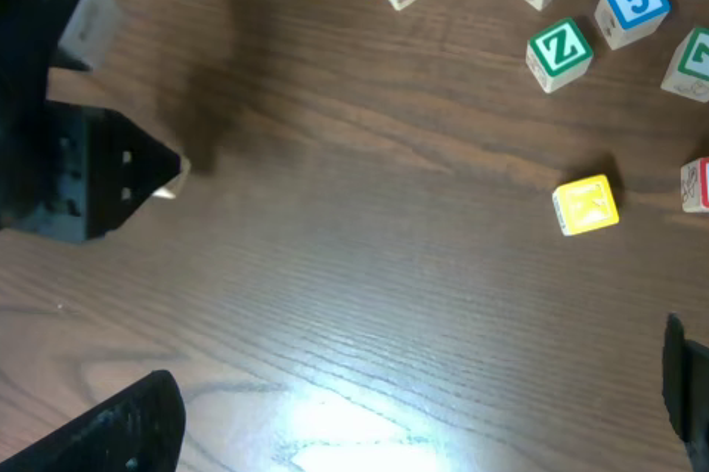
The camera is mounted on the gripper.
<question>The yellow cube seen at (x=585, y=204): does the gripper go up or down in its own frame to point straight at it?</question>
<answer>Down.</answer>
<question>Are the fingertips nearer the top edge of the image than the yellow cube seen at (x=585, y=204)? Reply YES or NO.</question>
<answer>NO.</answer>
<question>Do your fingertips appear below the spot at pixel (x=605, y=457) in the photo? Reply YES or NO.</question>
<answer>NO.</answer>
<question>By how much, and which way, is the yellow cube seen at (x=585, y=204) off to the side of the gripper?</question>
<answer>106 millimeters to the right.</answer>
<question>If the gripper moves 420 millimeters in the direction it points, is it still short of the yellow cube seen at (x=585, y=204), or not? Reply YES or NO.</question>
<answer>NO.</answer>
